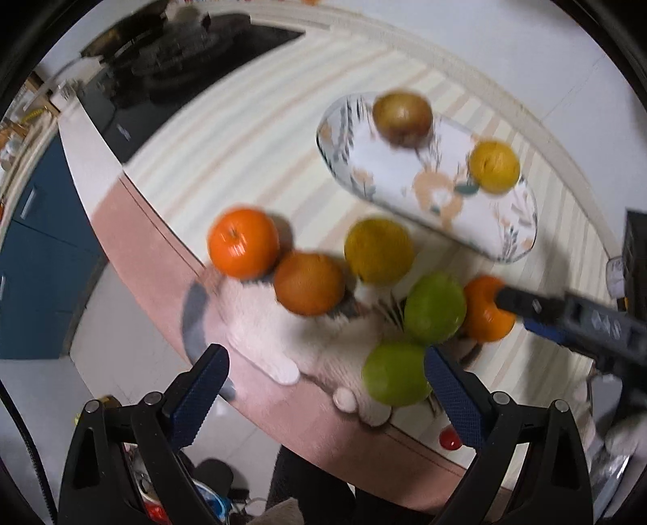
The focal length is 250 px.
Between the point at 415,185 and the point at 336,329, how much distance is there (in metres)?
0.17

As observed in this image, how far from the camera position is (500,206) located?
23.9 centimetres

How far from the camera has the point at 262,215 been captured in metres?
0.20

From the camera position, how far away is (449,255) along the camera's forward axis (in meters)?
0.23

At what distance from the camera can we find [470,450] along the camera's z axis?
0.20 meters

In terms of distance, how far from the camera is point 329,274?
180 millimetres

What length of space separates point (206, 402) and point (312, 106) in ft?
1.06

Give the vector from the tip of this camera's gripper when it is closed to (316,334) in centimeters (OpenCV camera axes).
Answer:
(-0.8, 1.9, 8.8)

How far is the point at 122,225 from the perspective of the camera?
0.23 m

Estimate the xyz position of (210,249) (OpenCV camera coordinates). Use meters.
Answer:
(-0.094, -0.020, 0.188)

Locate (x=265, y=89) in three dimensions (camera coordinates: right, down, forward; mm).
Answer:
(-85, -259, 270)

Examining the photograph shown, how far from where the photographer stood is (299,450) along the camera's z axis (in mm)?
197

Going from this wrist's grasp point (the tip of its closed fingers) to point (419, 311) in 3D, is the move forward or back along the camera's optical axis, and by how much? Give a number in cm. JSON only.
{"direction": "forward", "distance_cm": 5.4}

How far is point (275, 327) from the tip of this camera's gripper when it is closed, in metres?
0.10

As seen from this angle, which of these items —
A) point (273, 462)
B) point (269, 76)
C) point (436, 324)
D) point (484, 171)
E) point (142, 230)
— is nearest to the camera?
point (436, 324)

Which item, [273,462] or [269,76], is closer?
[269,76]

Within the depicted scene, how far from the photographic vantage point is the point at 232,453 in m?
0.87

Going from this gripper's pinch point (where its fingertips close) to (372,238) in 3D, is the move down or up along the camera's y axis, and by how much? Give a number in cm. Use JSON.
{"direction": "up", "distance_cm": 6.2}

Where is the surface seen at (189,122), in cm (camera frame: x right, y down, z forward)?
(-19.0, -21.2, 25.9)

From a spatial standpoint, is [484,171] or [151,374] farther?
[151,374]

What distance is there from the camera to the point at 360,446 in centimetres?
19.9

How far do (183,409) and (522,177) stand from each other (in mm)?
382

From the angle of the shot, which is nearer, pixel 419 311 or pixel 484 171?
pixel 419 311

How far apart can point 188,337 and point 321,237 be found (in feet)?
0.54

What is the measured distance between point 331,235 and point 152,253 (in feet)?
0.65

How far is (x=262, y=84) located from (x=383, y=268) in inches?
12.38

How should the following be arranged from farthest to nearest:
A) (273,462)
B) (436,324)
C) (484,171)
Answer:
1. (273,462)
2. (484,171)
3. (436,324)
